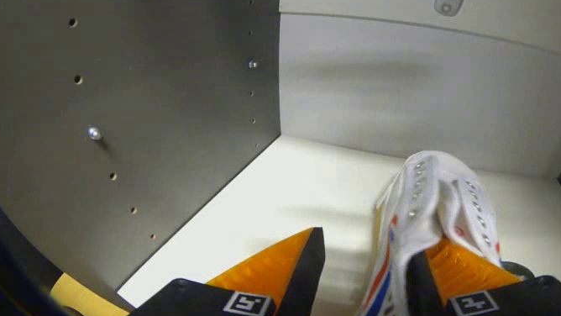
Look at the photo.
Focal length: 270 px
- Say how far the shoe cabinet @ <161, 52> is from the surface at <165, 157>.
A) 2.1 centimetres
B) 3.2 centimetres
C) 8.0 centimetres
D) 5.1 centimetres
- C) 8.0 centimetres
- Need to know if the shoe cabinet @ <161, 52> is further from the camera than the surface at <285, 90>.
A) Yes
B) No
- B) No
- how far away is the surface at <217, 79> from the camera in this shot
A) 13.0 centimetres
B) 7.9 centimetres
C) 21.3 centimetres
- C) 21.3 centimetres
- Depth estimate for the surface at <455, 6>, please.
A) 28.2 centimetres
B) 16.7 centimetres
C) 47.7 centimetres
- B) 16.7 centimetres
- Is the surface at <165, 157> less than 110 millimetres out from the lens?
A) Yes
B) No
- B) No
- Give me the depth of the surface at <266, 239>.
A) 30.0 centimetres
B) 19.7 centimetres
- B) 19.7 centimetres
